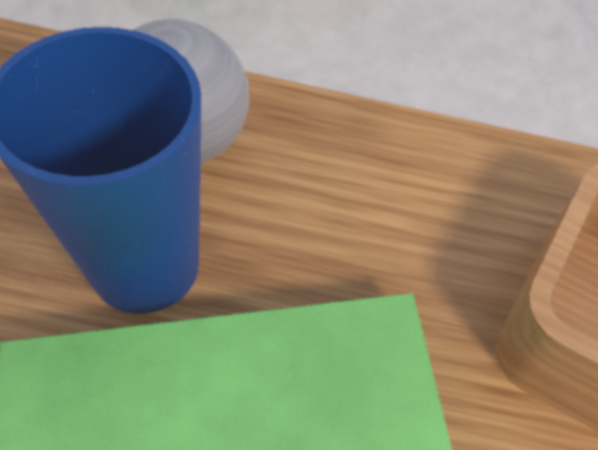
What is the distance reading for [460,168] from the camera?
35.9 cm

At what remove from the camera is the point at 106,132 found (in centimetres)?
28.4

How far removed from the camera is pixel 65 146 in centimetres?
27.7

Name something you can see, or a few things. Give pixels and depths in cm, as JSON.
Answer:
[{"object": "cup", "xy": [104, 129], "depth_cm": 28.2}]

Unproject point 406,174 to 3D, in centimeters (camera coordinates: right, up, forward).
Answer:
(5.5, 2.6, 35.6)

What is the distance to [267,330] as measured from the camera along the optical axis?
27.9 cm

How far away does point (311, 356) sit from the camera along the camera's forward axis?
0.27 metres

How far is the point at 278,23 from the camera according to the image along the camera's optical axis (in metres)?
1.47

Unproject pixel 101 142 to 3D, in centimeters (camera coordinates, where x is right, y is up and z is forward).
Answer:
(-7.7, 3.2, 28.7)

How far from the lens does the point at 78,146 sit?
28.2 centimetres

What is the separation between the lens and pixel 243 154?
0.36m
